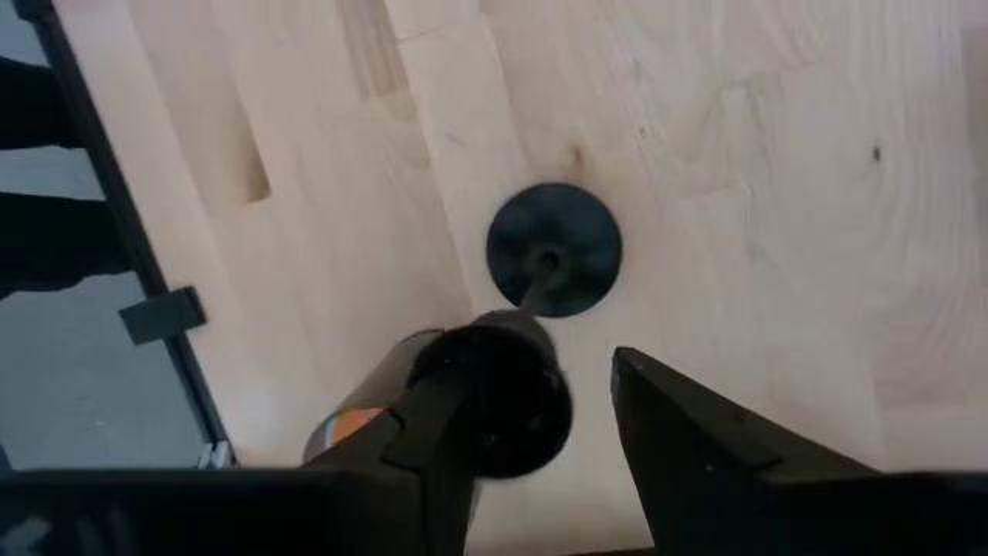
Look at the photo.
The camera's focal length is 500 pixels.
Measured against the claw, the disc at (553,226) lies right.
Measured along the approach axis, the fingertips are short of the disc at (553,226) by 0.142 m.
